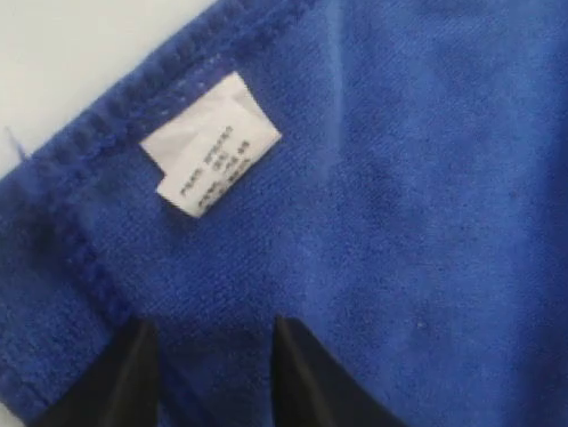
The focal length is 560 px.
- white tag pixel: (x=211, y=145)
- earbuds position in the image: Earbuds not visible
